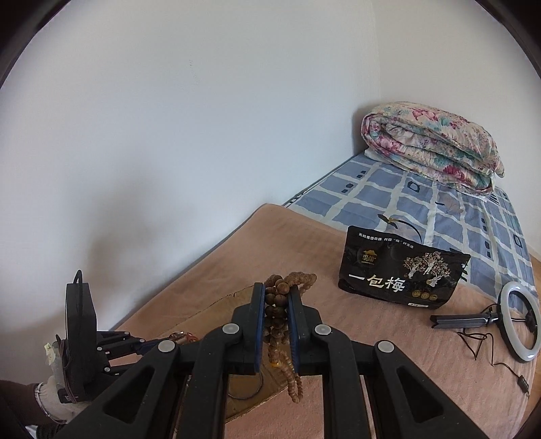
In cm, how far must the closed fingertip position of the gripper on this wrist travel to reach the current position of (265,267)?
32.8

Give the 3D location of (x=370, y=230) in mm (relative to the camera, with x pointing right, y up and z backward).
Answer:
(156, 6, -303)

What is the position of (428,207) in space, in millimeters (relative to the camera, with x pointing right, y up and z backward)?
(552, 98, -579)

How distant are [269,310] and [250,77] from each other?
1.659ft

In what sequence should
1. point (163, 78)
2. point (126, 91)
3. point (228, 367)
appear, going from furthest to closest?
1. point (163, 78)
2. point (126, 91)
3. point (228, 367)

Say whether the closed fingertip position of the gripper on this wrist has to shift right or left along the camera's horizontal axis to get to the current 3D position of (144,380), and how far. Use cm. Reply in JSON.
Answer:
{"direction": "left", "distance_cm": 4.3}

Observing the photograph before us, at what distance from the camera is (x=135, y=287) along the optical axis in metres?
0.391

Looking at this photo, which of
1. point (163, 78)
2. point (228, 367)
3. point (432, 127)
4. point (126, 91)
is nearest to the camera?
point (228, 367)

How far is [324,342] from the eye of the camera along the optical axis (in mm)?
68

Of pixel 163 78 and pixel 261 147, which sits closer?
pixel 163 78

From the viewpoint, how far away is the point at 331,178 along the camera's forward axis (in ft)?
2.568

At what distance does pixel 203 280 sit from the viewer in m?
0.444

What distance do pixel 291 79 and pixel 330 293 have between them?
0.577 m

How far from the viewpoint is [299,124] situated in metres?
0.585

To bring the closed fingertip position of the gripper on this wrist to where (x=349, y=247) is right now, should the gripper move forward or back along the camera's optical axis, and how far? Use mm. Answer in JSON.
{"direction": "forward", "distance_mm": 205}

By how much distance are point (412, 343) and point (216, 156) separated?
21.76 inches

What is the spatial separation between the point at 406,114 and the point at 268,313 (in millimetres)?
962

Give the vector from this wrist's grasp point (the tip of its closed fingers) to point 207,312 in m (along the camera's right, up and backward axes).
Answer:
(-0.109, -0.094, -0.192)

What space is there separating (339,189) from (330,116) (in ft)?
0.970

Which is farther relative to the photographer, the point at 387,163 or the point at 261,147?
the point at 387,163

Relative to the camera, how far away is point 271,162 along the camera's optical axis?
1.866 ft

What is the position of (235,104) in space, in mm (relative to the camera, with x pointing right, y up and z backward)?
(-82, 297, -403)

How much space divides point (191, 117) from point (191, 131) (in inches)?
1.20

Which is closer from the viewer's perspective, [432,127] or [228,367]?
[228,367]

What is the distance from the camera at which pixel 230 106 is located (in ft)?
1.300

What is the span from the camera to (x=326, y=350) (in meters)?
0.066

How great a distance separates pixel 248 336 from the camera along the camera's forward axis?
0.074m
